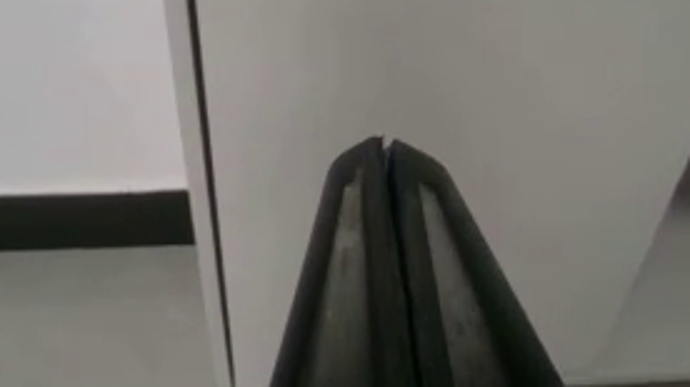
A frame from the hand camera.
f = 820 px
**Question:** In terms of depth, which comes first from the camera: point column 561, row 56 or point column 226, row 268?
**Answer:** point column 561, row 56

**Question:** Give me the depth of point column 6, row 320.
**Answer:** 82.0 centimetres

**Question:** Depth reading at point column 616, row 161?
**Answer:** 45.6 centimetres

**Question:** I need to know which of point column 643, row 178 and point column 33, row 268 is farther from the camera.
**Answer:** point column 33, row 268

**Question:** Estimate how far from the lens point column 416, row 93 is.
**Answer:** 40.4 centimetres

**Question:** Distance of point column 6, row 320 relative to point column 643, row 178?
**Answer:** 63.8 centimetres

